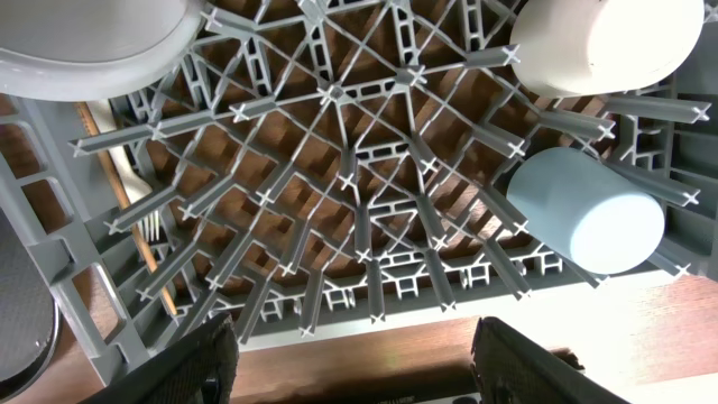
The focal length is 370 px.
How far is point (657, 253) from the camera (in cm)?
28.9
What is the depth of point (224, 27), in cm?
21.7
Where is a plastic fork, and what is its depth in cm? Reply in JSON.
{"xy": [135, 189], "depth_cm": 31.4}
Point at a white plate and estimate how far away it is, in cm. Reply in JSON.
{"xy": [91, 46], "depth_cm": 18.5}
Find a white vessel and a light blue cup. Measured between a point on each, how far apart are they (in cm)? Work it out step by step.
White vessel: pixel (600, 46), depth ≈ 19.0 cm
Light blue cup: pixel (589, 208), depth ≈ 22.5 cm
Gap across the image ≈ 8.8 cm
Depth gap = 22.5 − 19.0 = 3.5 cm
Straight-line distance = √(gap across the image² + depth gap²) = √(8.8² + 3.5²) = 9.5 cm
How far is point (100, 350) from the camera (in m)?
0.267
